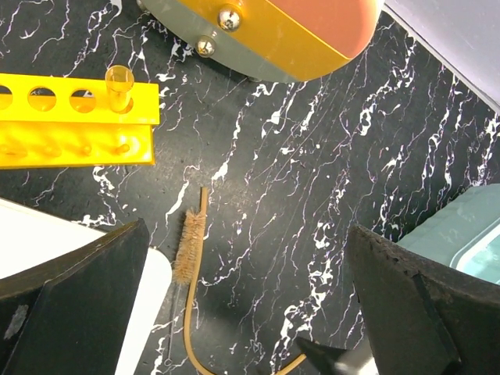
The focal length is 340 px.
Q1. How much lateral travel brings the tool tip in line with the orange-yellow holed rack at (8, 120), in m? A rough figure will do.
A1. About 0.20 m left.

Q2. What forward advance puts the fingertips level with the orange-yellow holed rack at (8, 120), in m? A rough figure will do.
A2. 0.14 m or so.

